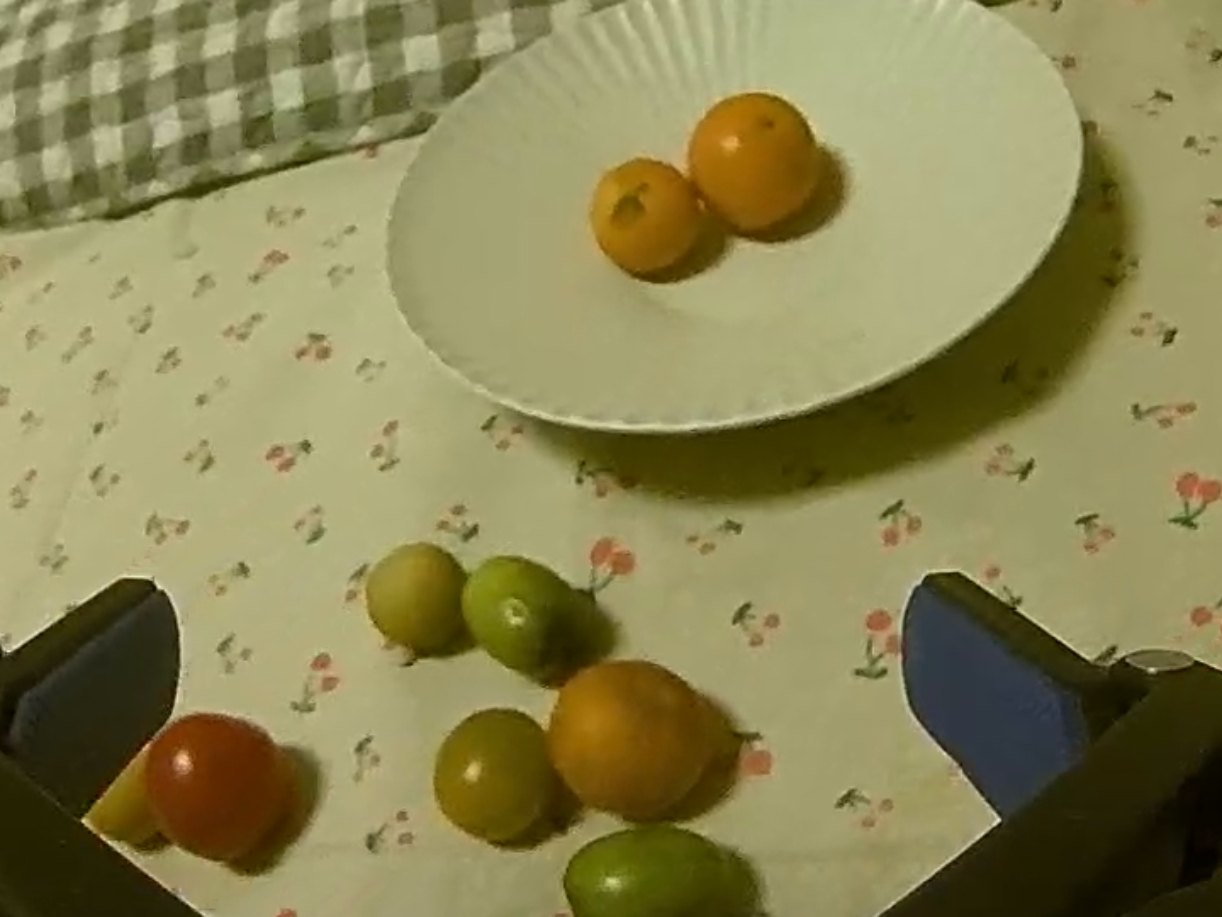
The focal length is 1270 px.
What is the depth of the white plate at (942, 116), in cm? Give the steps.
Actual size ≈ 20.7 cm
Edge pixels: (388, 261), (1082, 140)
Apparent size = √((1082 − 388)² + (261 − 140)²) = 704 px
Distance from the camera = focal length × actual size / apparent size = 1270 × 20.7 / 704 = 37.3 cm
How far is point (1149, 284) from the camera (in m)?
0.332
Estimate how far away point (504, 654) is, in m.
0.300
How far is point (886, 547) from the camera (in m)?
0.299
